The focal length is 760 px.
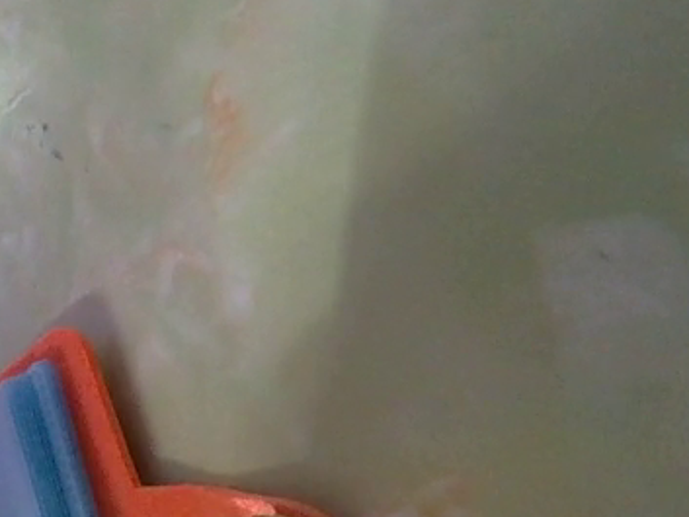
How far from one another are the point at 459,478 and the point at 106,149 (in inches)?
3.13

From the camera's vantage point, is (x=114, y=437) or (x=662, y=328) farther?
(x=114, y=437)

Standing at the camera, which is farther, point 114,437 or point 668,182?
point 114,437

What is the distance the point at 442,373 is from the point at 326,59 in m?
0.038

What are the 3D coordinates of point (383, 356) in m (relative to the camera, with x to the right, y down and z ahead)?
(0.004, 0.011, 0.087)

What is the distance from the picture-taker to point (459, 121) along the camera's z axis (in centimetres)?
7.8

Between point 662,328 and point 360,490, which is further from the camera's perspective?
point 360,490

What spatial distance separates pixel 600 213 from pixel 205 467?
0.231 ft

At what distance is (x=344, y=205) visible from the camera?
0.293ft

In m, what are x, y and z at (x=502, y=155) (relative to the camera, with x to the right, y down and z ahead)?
(0.015, -0.010, 0.075)

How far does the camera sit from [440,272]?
8.1 centimetres

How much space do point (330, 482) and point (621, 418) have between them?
3.8 centimetres

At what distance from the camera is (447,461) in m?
0.082

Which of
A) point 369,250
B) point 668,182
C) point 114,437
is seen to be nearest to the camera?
point 668,182

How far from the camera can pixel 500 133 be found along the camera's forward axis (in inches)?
2.95

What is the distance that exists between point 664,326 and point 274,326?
0.048 metres

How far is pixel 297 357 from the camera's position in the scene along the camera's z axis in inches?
3.81

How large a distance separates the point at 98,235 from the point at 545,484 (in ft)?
0.282

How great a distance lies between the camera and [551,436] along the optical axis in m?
0.074

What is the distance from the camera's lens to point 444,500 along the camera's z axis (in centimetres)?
8.3

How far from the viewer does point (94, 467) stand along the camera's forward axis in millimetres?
123

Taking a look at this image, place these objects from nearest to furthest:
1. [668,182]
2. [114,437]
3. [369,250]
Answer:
1. [668,182]
2. [369,250]
3. [114,437]

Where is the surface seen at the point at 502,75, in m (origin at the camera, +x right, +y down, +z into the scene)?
(0.015, -0.017, 0.074)
